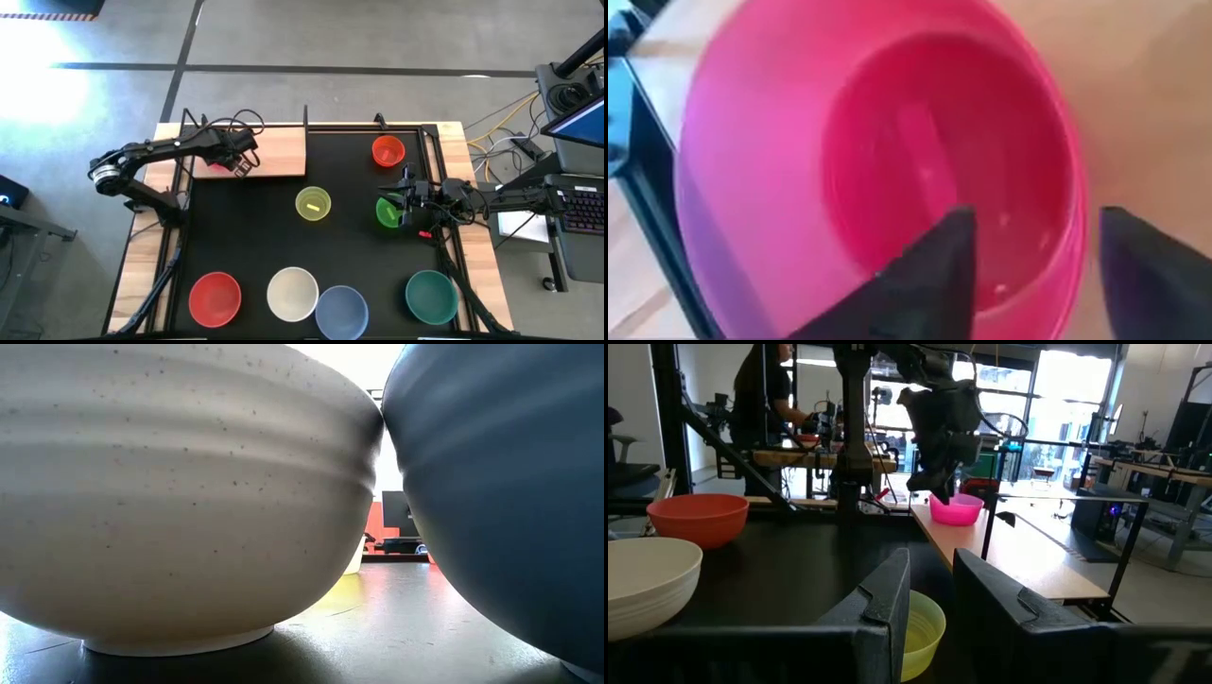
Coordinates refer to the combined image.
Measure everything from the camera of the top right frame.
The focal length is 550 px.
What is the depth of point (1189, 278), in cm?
7.3
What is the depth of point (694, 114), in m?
0.183
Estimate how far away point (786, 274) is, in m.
0.191
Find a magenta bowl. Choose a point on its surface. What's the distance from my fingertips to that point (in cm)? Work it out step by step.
Where the fingertips would meet: pixel (1039, 230), depth: about 11.0 cm
Magenta bowl: pixel (881, 146), depth: about 19.1 cm
Ahead = object depth - fingertip depth = 19.1 - 11.0 = 8.1 cm
Right of the fingertips: about -4.7 cm
Down from the fingertips: about -1.5 cm
Straight-line distance = sqrt(ahead^2 + right^2 + down^2) = sqrt(8.1^2 + (-4.7)^2 + (-1.5)^2) = 9.5 cm
